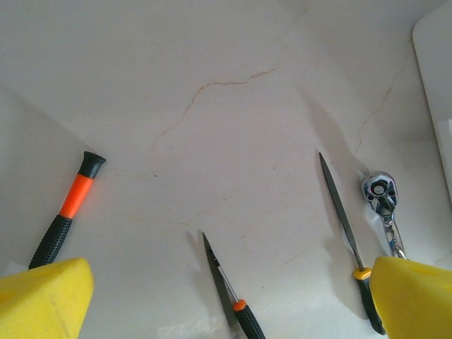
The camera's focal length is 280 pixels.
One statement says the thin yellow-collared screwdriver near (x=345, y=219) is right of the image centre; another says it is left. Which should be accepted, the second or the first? the first
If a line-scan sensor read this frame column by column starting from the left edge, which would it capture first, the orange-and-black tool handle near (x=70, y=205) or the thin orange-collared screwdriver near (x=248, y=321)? the orange-and-black tool handle
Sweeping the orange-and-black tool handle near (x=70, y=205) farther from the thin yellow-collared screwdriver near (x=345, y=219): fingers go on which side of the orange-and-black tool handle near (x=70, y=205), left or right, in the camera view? right
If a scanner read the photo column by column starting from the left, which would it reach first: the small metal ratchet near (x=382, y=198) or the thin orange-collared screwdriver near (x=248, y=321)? the thin orange-collared screwdriver
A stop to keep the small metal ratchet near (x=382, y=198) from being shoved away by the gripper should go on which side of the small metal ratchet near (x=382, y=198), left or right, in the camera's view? right
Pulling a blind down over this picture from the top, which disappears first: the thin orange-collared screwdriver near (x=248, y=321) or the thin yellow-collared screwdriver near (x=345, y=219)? the thin yellow-collared screwdriver
